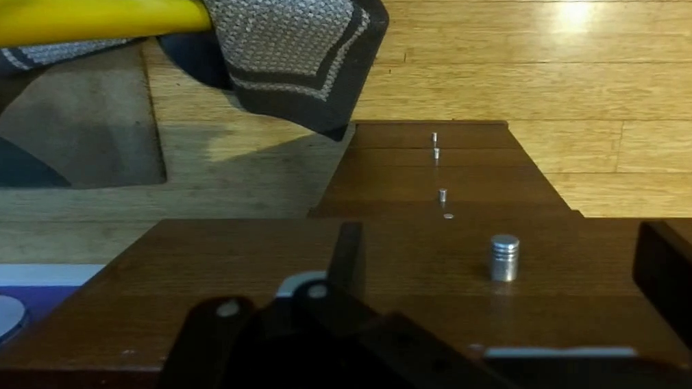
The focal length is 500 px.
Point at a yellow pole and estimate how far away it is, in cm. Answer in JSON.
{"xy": [88, 14], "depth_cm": 65.4}
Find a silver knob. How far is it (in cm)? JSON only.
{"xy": [504, 259], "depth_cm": 20.0}
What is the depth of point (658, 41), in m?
1.141
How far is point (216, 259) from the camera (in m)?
0.224
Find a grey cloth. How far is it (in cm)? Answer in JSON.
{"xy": [280, 24], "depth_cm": 99.0}
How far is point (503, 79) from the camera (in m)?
1.173
